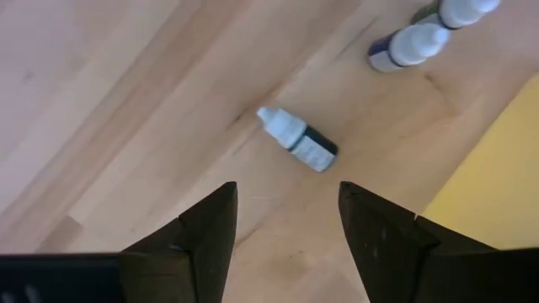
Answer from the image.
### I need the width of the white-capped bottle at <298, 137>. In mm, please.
17

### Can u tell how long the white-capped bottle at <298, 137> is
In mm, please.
48

